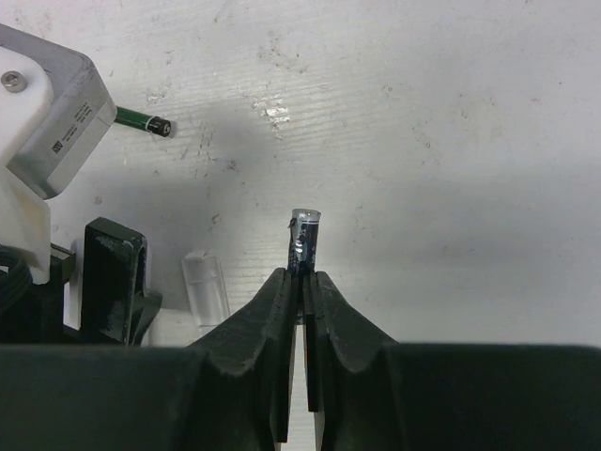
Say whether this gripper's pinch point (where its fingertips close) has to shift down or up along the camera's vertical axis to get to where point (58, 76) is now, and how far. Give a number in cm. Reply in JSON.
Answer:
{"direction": "up", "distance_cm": 6.2}

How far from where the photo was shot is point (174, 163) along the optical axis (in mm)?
247

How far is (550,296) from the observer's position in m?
0.227

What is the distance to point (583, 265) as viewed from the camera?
0.729 feet

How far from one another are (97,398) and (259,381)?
0.120 ft

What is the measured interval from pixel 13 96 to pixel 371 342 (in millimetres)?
116

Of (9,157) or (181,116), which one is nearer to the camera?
(9,157)

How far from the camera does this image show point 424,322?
0.240 m

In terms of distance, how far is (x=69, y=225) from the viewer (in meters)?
0.263

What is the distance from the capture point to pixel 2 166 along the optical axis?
0.114m

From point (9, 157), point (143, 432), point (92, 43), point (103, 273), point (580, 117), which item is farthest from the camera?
point (92, 43)

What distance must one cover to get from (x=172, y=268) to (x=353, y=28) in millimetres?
177

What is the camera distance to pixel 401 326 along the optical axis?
0.242 meters

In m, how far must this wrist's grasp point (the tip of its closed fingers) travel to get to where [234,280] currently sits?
0.112

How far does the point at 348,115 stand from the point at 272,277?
13.0 cm

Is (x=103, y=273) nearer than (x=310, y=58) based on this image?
Yes

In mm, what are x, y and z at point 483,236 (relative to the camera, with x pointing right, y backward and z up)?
(103, -228, -6)

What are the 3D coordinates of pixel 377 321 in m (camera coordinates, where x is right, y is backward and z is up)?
(0.047, -0.244, -0.058)

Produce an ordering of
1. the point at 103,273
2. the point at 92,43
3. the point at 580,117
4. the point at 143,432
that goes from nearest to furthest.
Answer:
the point at 143,432, the point at 103,273, the point at 580,117, the point at 92,43

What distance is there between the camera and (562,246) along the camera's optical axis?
0.222 m

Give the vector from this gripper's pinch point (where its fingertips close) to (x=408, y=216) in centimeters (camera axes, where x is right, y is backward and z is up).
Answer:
(6.2, -8.3, 2.3)

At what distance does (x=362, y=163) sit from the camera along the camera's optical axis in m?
0.231

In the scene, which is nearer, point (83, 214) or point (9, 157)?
point (9, 157)

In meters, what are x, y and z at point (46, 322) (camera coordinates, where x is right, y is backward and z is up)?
(-0.095, -0.152, -0.036)

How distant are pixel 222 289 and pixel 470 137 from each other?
0.170 metres

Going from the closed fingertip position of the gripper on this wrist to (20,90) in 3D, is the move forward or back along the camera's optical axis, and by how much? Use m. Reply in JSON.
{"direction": "back", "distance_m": 0.036}

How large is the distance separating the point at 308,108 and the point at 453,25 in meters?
0.088
